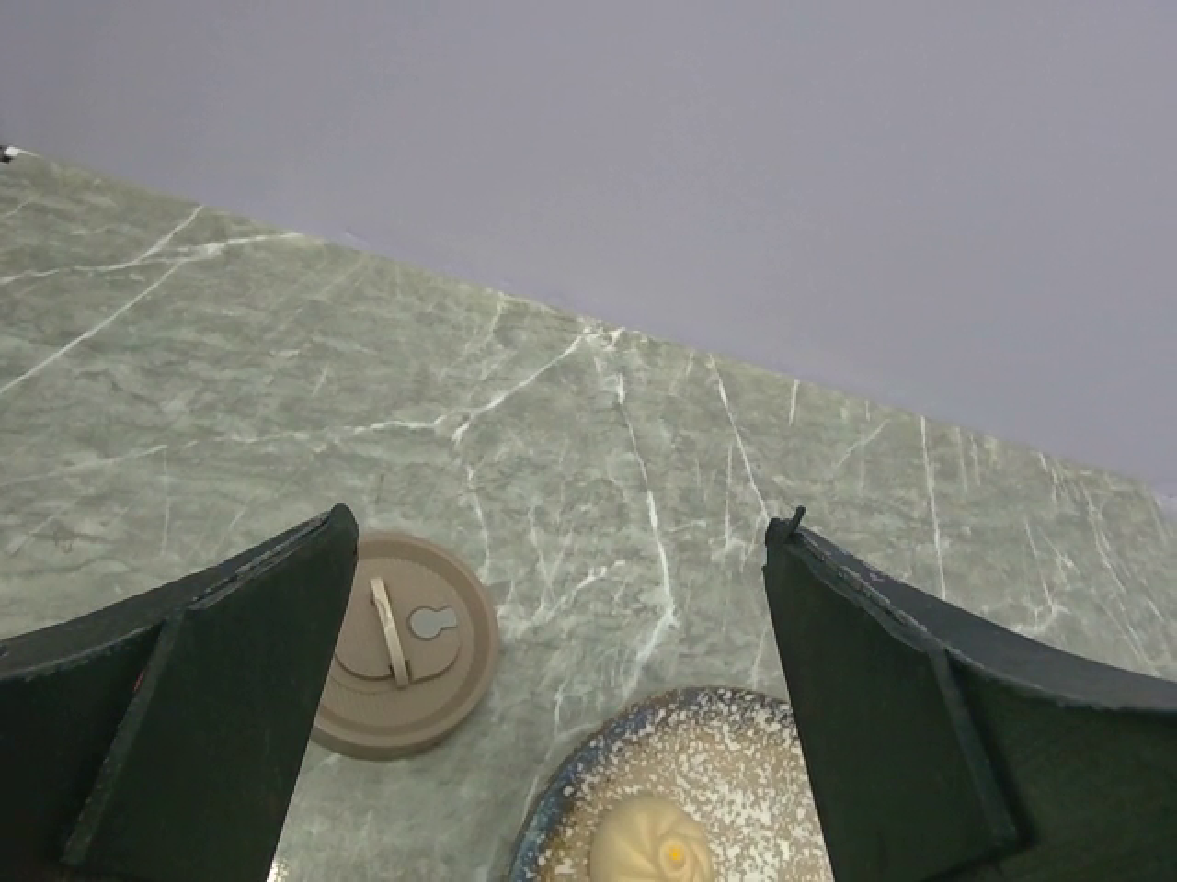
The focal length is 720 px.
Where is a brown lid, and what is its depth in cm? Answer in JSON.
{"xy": [414, 660], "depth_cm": 36.5}
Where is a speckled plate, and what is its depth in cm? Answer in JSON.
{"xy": [718, 748], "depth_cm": 40.8}
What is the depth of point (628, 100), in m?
0.482
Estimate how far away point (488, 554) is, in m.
0.438
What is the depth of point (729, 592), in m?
0.491
